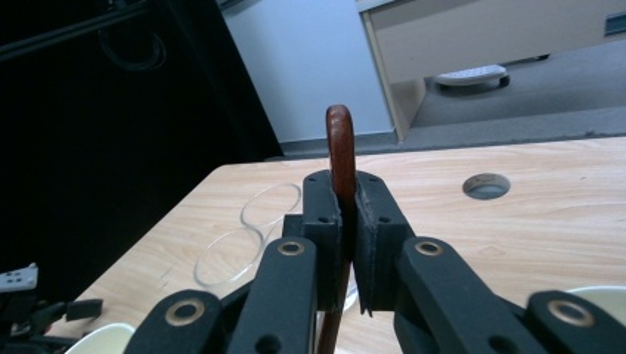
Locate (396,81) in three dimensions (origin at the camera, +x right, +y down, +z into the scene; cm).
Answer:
(40.0, -45.0, 151.5)

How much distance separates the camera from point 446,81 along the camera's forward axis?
1.861 metres

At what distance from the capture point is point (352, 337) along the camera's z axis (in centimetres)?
28.2

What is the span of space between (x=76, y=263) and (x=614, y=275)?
4.944 ft

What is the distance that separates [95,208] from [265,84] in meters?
1.043

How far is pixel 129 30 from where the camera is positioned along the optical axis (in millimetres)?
1375

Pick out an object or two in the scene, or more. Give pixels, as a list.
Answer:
- reddish-brown wooden spoon (340, 148)

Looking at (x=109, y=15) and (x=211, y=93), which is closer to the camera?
(x=109, y=15)

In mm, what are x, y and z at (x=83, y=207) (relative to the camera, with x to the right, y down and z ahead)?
(-883, 118, 1230)

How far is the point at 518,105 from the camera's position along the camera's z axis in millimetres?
1523

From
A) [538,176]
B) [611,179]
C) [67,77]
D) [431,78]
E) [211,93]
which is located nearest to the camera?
[611,179]

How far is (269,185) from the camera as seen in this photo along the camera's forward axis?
57.0cm

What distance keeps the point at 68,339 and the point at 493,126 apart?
1621 millimetres

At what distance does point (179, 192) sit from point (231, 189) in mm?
1082

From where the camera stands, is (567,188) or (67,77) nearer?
(567,188)

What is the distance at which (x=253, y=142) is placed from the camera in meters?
1.758

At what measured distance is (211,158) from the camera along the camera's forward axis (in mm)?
1694

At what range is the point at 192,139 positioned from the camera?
5.304ft
